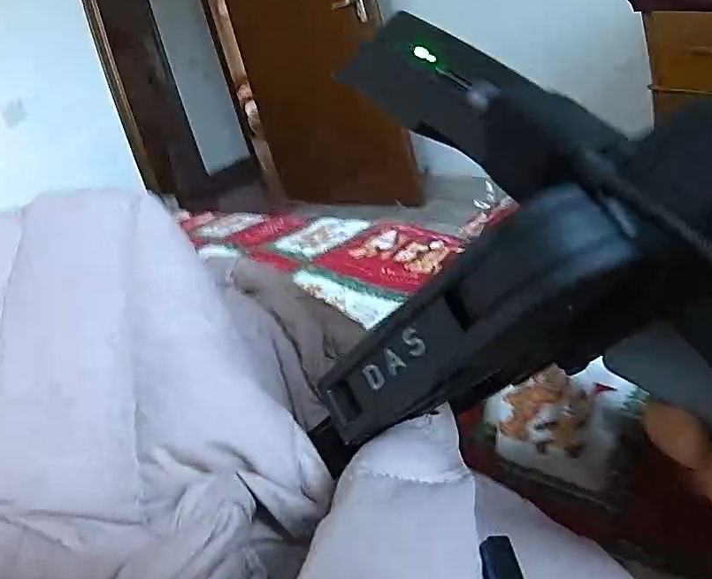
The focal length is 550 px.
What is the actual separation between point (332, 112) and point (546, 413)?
92.14 inches

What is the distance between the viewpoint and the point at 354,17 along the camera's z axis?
2027 mm

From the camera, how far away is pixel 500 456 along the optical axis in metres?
0.227

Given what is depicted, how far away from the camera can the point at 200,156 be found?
3.748 m

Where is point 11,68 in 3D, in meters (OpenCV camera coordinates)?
(-1.352, -0.948, 1.704)

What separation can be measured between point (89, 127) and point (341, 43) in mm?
1074

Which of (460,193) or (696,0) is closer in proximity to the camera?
(696,0)

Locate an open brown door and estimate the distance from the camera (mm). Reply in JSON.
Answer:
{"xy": [306, 22], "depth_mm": 2211}

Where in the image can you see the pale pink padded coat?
(47,438)

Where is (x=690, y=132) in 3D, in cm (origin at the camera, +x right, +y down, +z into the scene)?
(6.9, -3.8, 9.7)

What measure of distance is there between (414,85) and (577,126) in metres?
0.058

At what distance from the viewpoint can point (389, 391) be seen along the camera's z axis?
12.9 cm

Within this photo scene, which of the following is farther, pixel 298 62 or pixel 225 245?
pixel 298 62

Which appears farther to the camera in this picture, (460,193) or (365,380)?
(460,193)

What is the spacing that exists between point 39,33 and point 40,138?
456 mm

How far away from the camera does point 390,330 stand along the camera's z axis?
0.125 metres

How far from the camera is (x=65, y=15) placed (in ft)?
5.921

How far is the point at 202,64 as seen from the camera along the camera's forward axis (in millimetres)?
3707

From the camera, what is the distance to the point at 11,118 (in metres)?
1.747
